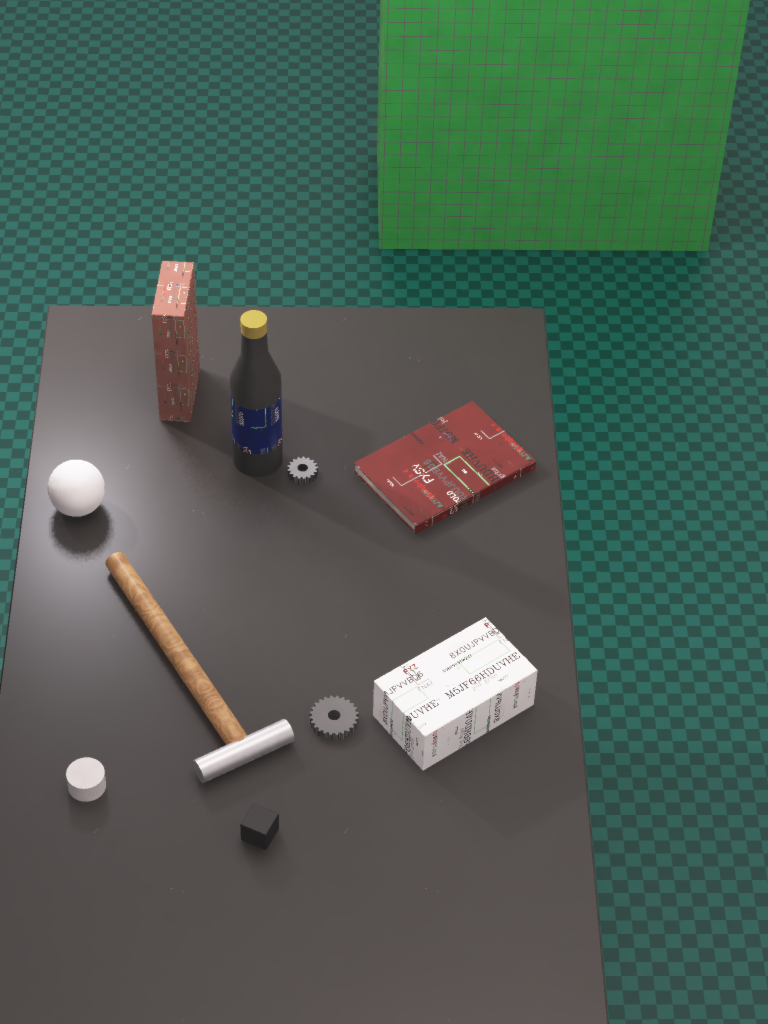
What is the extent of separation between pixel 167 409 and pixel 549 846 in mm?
756

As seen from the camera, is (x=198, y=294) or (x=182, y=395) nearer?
(x=182, y=395)

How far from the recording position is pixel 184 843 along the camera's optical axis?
7.683 feet

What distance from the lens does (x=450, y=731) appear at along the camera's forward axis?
7.847 ft

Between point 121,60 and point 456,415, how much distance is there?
1.890 meters

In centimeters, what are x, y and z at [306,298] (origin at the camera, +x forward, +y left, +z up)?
(392.3, 13.6, 37.4)

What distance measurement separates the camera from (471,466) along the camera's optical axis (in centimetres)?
269.3

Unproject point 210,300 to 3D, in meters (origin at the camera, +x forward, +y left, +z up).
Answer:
(3.915, 0.303, 0.370)

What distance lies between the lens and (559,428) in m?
3.723

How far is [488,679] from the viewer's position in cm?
241.6

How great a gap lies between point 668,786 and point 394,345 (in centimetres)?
82.5

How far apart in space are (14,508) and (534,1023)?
5.372 feet

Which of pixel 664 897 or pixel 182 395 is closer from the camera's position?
pixel 182 395

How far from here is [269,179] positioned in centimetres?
413.9

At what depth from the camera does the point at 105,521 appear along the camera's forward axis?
8.667 feet

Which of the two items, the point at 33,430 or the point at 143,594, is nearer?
the point at 143,594

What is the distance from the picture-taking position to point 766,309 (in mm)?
3929
